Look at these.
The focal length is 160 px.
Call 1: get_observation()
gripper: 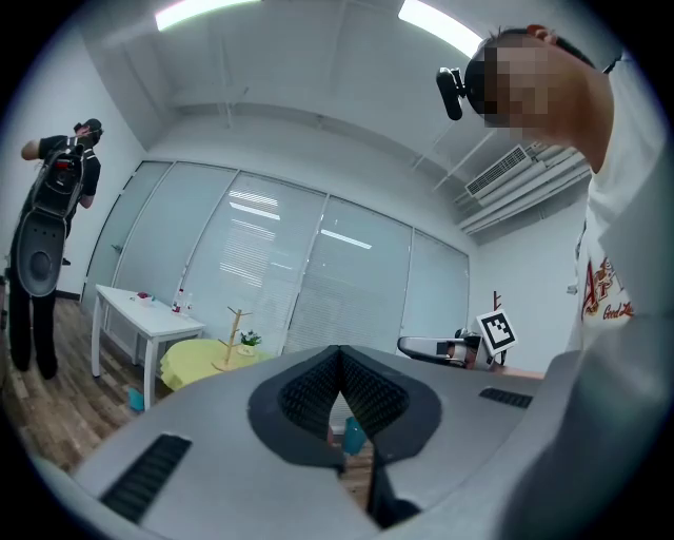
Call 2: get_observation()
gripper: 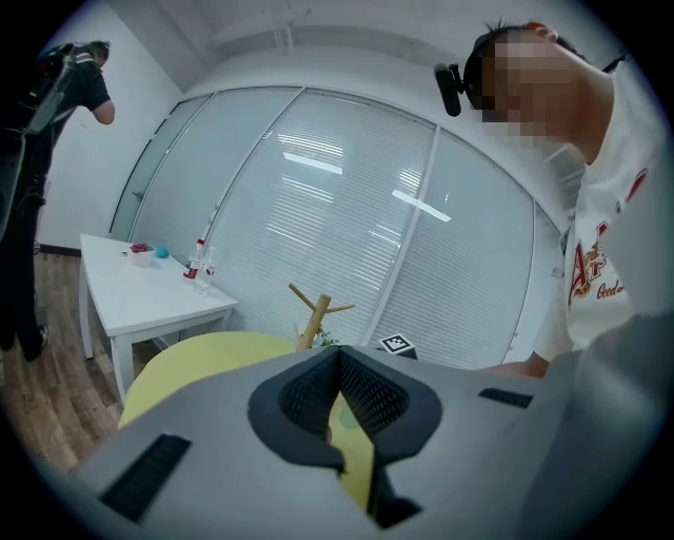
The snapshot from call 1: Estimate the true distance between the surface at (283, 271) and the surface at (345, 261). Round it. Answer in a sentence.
As the crow flies, the surface at (283, 271) to the surface at (345, 261) is 60 centimetres.
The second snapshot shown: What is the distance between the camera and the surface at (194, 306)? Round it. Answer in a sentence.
The camera sees the surface at (194, 306) at a depth of 49 centimetres.
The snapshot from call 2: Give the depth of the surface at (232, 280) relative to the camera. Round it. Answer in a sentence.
In camera coordinates, the surface at (232, 280) has a depth of 81 centimetres.
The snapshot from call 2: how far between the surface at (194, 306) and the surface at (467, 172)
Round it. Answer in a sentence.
As the crow flies, the surface at (194, 306) to the surface at (467, 172) is 169 centimetres.
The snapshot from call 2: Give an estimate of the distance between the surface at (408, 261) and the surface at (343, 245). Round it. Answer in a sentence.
A straight line from the surface at (408, 261) to the surface at (343, 245) would be 35 centimetres long.
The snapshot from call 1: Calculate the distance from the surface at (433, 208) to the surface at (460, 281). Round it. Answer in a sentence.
From the surface at (433, 208) to the surface at (460, 281) it is 110 centimetres.
